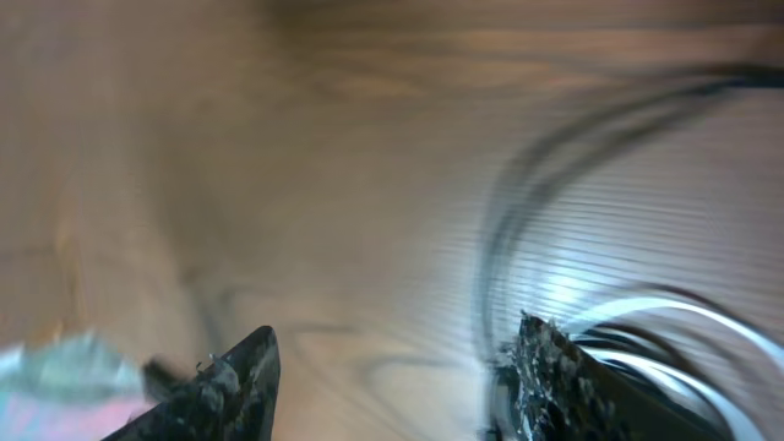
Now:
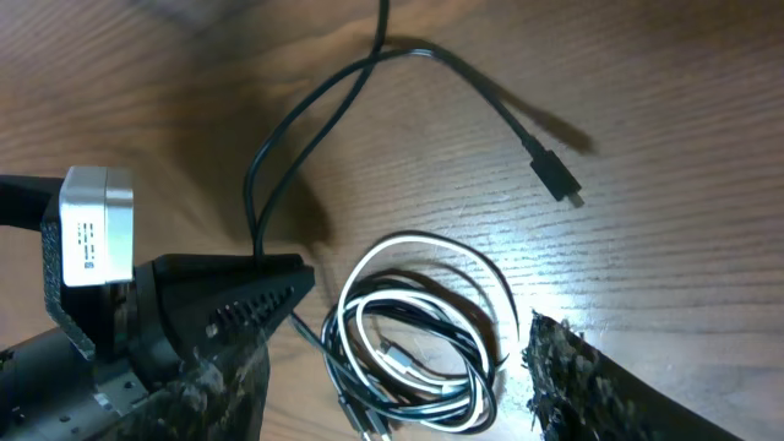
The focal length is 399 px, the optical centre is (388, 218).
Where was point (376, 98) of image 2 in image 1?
[730, 129]
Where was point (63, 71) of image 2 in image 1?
out of view
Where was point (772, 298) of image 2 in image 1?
out of view
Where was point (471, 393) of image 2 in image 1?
out of view
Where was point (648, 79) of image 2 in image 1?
out of view
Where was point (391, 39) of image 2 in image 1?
out of view
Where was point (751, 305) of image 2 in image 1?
out of view
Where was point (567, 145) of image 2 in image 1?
out of view
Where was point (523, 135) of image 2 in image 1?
out of view
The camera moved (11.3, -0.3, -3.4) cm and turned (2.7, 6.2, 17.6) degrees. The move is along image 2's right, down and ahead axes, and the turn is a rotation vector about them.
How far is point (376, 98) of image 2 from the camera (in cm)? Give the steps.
Match in image 1: (730, 129)
Lens distortion: small
Without the rotation = (730, 129) rotated by (-2.7, -6.2, -17.6) degrees = (623, 70)
Parallax in x = 623 - 376 = 247 px
Pixels from centre = 623 - 388 = 235 px
Depth = (focal length * move right - pixels from centre * move ahead) / parallax = (399 * 11.3 - 235 * (-3.4)) / 247 = (4508.7 - (-799)) / 247 = 5307.7 / 247 = 21.5 cm
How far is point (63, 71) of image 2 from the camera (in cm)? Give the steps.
Match in image 1: out of view, so can't triangulate
Estimated depth ≈ 32.5 cm
